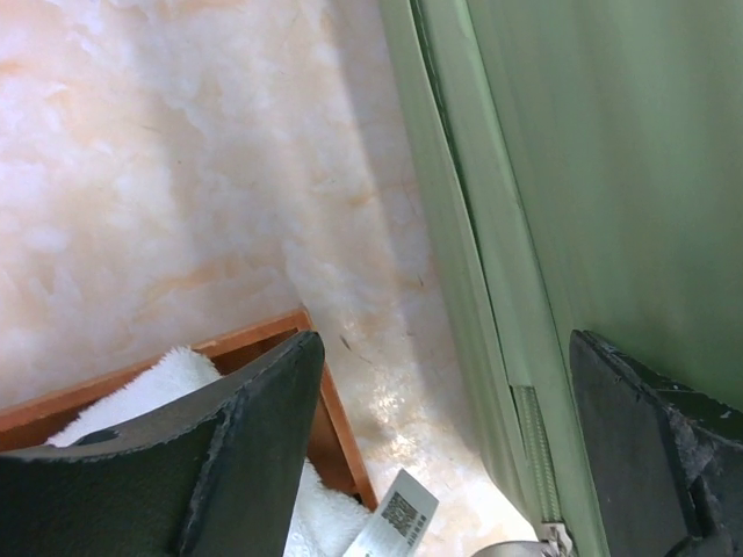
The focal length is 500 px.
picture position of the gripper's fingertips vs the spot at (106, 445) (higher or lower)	higher
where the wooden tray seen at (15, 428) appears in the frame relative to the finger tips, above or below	below
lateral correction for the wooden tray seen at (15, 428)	left by 175mm
